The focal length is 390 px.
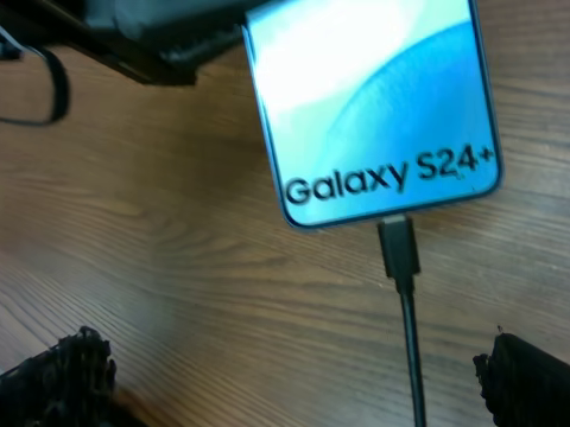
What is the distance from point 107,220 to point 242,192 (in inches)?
7.58

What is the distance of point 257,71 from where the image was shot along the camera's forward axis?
5.17 inches

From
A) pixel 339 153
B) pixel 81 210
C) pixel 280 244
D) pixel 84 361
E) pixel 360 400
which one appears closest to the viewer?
pixel 84 361

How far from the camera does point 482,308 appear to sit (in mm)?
249

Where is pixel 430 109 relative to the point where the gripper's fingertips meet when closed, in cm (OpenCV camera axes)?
(4.2, -6.8, 2.7)

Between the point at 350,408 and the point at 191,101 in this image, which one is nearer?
the point at 350,408

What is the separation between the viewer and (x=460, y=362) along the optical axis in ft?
0.83

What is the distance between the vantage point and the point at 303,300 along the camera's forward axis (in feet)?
1.04

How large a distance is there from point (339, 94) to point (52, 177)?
0.51 m

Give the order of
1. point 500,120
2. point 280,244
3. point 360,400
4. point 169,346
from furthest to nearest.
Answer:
point 169,346
point 280,244
point 360,400
point 500,120

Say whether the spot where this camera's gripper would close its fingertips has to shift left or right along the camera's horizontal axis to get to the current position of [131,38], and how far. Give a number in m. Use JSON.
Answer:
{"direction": "left", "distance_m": 0.054}

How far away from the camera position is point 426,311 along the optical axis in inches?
10.49

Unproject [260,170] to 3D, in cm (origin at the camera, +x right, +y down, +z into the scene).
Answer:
(-2.1, -3.9, 35.0)

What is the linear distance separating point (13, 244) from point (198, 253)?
34.1 centimetres

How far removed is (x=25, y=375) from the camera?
0.237 feet

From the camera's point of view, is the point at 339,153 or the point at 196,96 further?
the point at 196,96

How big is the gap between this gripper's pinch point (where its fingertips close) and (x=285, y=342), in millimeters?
238

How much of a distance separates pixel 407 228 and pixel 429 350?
6.70 inches

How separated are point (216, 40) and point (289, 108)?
0.04 metres

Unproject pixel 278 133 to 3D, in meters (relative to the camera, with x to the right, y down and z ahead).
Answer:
(-0.002, -0.027, 0.131)

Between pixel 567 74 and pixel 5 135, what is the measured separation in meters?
0.69

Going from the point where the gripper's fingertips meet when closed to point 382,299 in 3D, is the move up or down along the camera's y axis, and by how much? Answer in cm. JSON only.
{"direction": "down", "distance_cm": 3.0}

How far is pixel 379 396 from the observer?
0.28 meters

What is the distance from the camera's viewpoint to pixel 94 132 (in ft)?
1.57

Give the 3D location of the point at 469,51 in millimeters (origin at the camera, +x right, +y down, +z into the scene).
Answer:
(59, -52, 118)

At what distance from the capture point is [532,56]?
24.7cm

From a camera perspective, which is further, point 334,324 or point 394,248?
point 334,324
